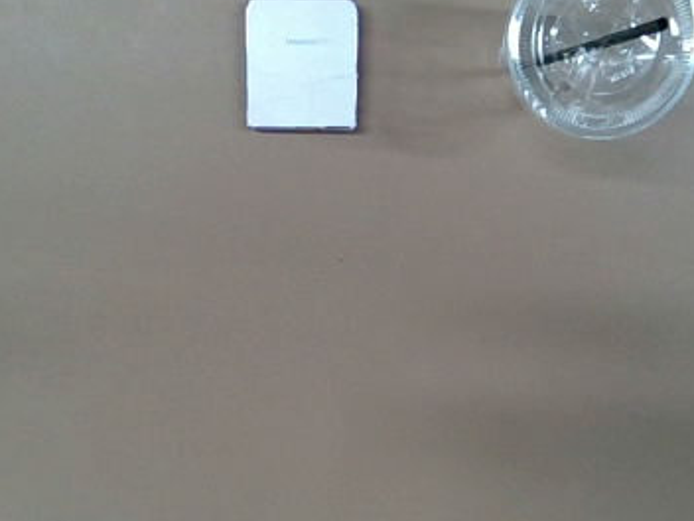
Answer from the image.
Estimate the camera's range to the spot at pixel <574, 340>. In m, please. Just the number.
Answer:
0.559
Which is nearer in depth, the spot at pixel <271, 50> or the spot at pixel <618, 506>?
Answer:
spot at pixel <271, 50>
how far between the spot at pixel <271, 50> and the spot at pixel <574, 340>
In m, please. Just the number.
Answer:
0.299
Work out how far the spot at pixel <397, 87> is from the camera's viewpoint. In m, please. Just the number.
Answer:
0.528
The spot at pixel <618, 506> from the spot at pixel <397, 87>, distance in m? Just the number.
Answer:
0.359
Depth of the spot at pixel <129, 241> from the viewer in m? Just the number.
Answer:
0.553
